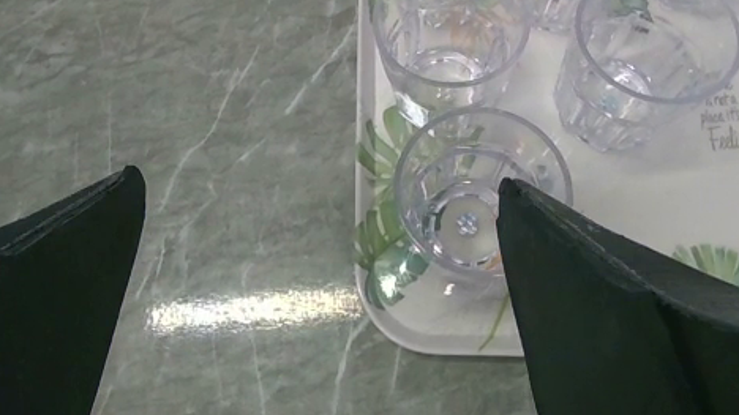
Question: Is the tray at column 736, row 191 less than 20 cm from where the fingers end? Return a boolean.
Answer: False

